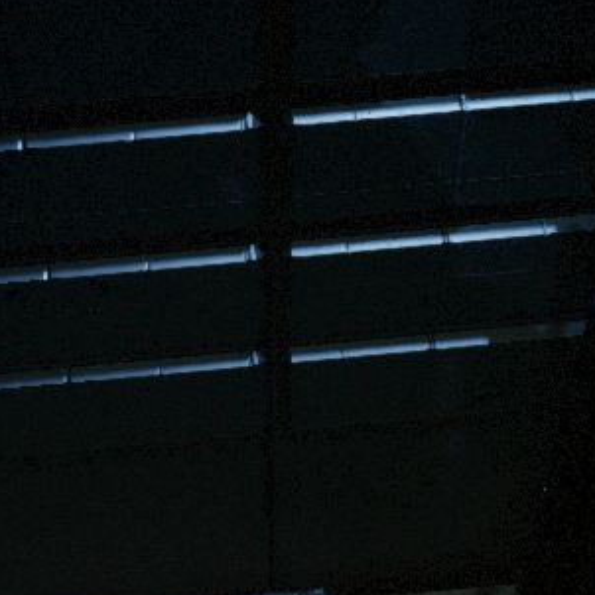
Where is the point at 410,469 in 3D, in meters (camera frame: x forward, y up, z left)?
(6.27, -1.67, -1.05)

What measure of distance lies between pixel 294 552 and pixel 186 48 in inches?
193

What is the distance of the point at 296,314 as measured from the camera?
198 inches

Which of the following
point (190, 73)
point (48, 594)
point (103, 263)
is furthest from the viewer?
point (48, 594)

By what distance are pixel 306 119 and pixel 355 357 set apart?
1.96 m

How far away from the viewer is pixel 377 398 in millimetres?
5549

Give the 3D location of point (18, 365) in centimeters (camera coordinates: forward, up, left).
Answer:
(478, -55, 226)

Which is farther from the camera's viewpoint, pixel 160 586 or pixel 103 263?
pixel 160 586

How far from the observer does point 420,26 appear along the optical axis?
14.2ft

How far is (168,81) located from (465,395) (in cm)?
357

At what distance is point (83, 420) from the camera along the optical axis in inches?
198

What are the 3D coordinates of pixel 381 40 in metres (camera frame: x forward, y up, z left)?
(4.32, 1.63, -0.50)

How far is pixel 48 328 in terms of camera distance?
461 cm

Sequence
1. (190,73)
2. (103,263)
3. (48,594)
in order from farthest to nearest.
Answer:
1. (48,594)
2. (103,263)
3. (190,73)

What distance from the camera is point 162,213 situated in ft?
14.6

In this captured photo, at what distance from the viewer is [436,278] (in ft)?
16.9

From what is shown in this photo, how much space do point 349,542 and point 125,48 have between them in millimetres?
5112

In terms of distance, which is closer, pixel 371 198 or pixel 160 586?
pixel 371 198

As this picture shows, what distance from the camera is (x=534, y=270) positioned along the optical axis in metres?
5.32

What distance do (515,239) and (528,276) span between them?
363 millimetres

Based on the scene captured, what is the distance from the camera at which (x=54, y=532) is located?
226 inches

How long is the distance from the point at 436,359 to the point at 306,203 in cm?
180

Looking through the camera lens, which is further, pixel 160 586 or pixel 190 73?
pixel 160 586
